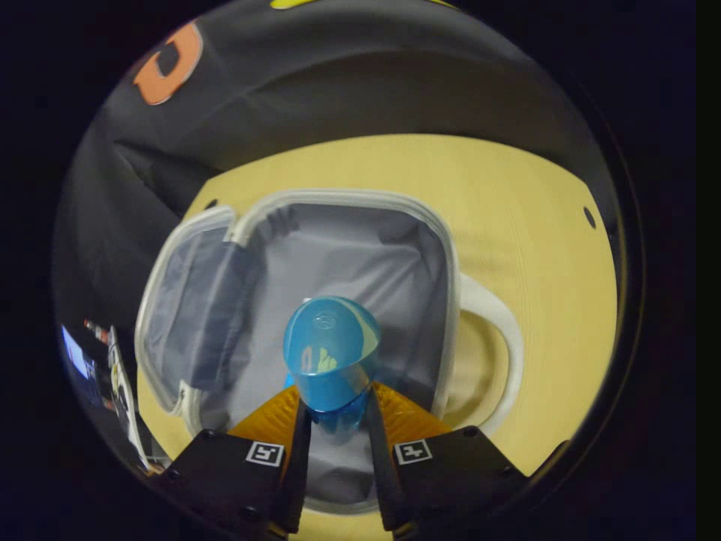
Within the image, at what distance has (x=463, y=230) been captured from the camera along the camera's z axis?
1.020 feet

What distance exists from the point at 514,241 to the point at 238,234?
35.9 centimetres

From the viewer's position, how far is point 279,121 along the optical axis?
47.0cm

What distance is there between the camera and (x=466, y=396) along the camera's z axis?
218 mm

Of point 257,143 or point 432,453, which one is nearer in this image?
point 432,453

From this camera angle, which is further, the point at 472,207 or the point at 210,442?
the point at 472,207

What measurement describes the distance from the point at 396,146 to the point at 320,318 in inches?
18.44

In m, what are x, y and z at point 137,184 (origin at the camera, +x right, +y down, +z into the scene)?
(-0.558, -0.281, 0.402)

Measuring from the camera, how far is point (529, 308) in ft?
0.788

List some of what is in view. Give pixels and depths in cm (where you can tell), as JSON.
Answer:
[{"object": "suitcase handle", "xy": [513, 347]}, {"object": "blue bottle", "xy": [329, 353], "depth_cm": 7.3}]

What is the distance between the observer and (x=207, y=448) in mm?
51

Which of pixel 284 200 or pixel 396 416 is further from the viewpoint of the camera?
pixel 284 200

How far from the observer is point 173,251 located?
1.078ft

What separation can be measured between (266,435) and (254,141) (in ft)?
2.157

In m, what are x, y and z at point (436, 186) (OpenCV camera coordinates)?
(0.122, -0.150, 0.357)

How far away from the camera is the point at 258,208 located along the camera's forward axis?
29.4 cm

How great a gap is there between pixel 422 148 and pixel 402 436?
1.593 feet

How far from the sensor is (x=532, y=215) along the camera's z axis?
293 mm
